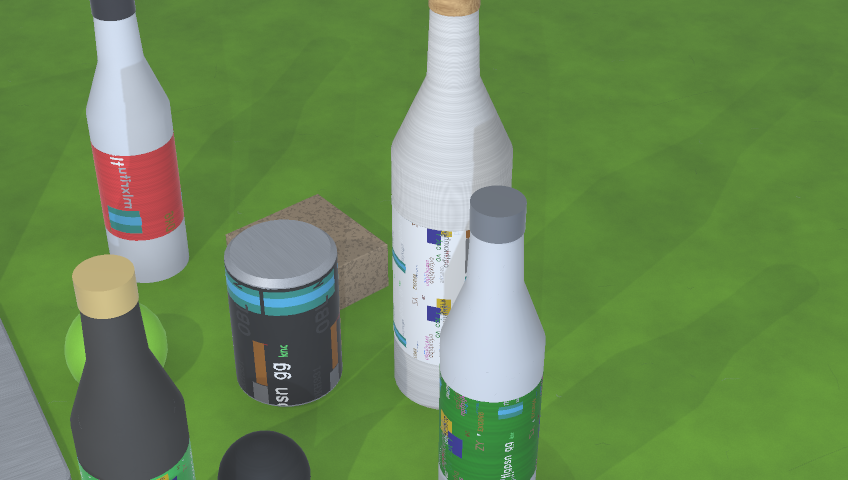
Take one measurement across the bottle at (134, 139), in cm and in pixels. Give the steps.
Real size ~ 5.9 cm
Endpoints: (91, 145), (173, 134)
Size in pixels = sqrt((173 - 91)**2 + (145 - 134)**2) = 83 px
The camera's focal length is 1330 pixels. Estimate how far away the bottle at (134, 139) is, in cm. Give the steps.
Depth = focal length * real size / size in pixels = 1330 * 5.9 / 83 = 94.5 cm
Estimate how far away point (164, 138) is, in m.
0.966
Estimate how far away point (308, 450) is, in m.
0.878
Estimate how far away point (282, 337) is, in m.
0.870
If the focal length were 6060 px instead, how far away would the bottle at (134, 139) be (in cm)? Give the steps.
Depth = focal length * real size / size in pixels = 6060 * 5.9 / 83 = 430.8 cm
